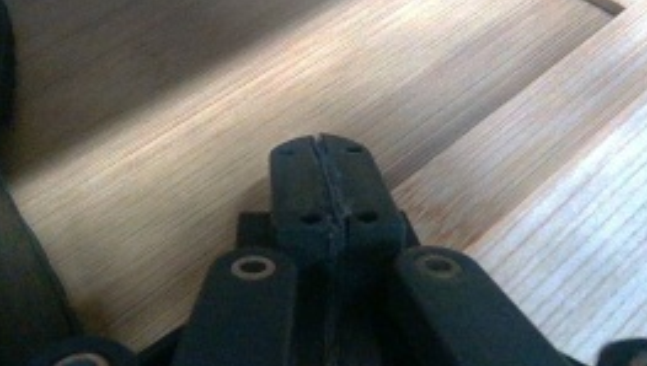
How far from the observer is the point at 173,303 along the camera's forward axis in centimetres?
11.0

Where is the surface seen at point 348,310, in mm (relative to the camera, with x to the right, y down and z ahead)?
(3, 19, 83)

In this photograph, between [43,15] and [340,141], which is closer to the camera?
[340,141]

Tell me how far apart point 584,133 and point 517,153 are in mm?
18

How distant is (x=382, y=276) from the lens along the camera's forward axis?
0.081 metres

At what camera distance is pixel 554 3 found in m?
0.160

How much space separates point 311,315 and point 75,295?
0.187ft

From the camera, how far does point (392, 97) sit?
0.141 meters

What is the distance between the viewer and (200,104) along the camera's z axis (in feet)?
0.454

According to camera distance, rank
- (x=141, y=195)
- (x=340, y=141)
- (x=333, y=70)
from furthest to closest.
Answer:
(x=333, y=70), (x=141, y=195), (x=340, y=141)

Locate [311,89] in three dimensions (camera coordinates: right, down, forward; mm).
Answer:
(-4, -25, 142)

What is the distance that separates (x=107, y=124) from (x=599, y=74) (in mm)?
126

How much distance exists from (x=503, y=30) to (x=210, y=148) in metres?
0.089

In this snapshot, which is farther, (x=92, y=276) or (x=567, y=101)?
(x=567, y=101)

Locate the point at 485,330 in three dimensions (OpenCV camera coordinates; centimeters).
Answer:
(1.8, 1.7, 6.3)

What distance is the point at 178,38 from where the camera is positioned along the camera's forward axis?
5.97 inches

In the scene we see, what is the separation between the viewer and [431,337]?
63mm

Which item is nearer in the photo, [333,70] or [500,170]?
[500,170]

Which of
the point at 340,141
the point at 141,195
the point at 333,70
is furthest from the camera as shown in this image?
the point at 333,70

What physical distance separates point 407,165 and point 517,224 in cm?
2.7

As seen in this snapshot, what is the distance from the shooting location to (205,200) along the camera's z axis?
123mm

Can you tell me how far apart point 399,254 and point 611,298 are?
0.206 ft

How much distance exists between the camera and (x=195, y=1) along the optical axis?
0.161m
